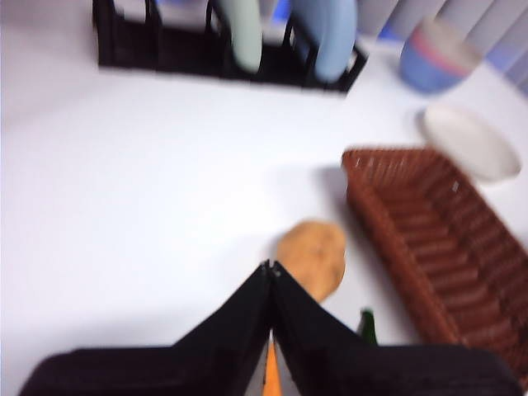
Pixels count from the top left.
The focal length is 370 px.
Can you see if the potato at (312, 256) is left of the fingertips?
no

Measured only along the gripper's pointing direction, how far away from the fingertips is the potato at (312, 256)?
7.1in

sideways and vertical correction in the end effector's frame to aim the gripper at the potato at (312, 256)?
right: 1.5in, down: 3.7in

